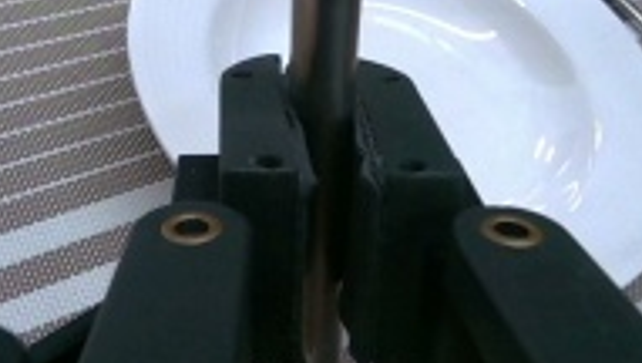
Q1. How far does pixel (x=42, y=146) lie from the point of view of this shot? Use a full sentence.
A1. Pixel (x=42, y=146) sits 25.0 centimeters from the camera.

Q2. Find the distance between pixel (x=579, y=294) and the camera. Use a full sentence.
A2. From the viewpoint of this photo, pixel (x=579, y=294) is 6.8 centimeters away.

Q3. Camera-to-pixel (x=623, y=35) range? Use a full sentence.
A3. Pixel (x=623, y=35) appears at a camera distance of 31.4 centimeters.

